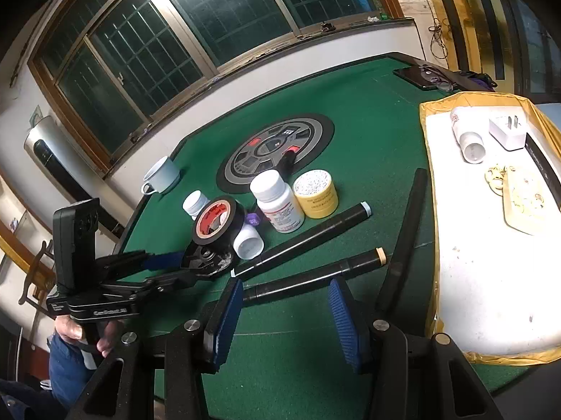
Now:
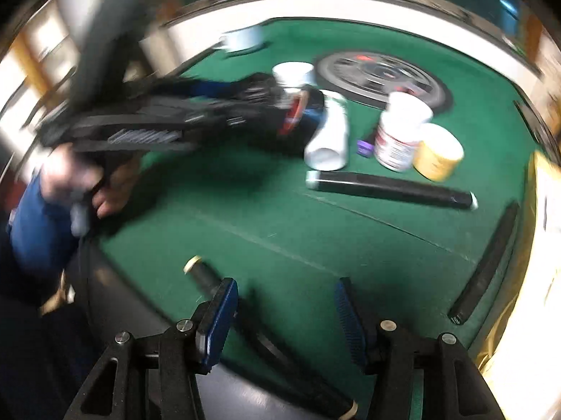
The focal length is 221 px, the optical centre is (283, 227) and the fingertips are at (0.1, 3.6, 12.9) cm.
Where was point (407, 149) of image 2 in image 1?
[283, 213]
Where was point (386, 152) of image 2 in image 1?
[275, 224]
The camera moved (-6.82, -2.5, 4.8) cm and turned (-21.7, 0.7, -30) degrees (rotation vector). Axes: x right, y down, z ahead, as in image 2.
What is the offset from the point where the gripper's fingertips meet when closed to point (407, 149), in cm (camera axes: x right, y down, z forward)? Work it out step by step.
Same point in image 1: (283, 213)
Lens distortion: too large to triangulate
Estimated depth ~ 14.4 cm
Right of the camera ~ 9.7 cm
Down from the camera ~ -6.1 cm
Offset = (right, down, depth) - fingertips = (9.7, -6.1, 14.4) - (0.1, 3.6, 12.9) = (9.6, -9.7, 1.5) cm
Would closing now pinch that exact spot? no
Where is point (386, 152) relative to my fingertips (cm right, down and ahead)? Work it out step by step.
Same point in image 1: (275, 224)
Lens distortion: too large to triangulate
Estimated depth ~ 15.9 cm
Right of the camera ~ 8.4 cm
Down from the camera ~ -6.2 cm
Offset = (right, down, depth) - fingertips = (8.4, -6.2, 15.9) - (0.1, 3.6, 12.9) = (8.3, -9.8, 3.0) cm
Would closing now pinch that exact spot? no
